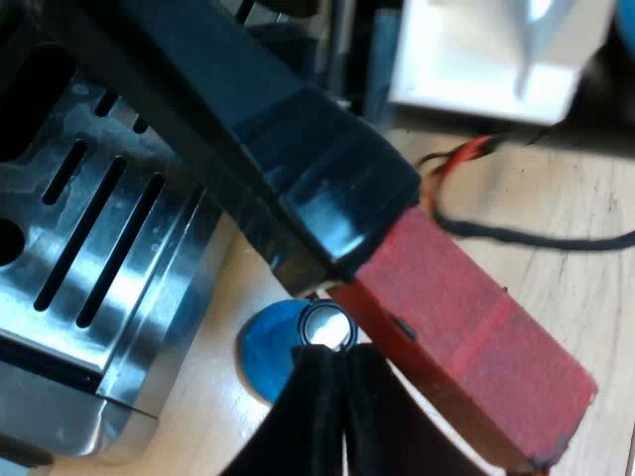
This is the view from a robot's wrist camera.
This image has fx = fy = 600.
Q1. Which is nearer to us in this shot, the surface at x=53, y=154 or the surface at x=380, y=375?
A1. The surface at x=380, y=375.

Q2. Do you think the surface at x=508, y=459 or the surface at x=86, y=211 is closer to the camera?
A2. The surface at x=508, y=459.

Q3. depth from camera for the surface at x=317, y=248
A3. About 9.6 cm.

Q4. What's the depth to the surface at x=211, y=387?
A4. About 27.6 cm.

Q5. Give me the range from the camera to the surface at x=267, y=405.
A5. About 28.1 cm.

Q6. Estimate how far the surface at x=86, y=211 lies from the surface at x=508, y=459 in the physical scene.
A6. About 18.1 cm.

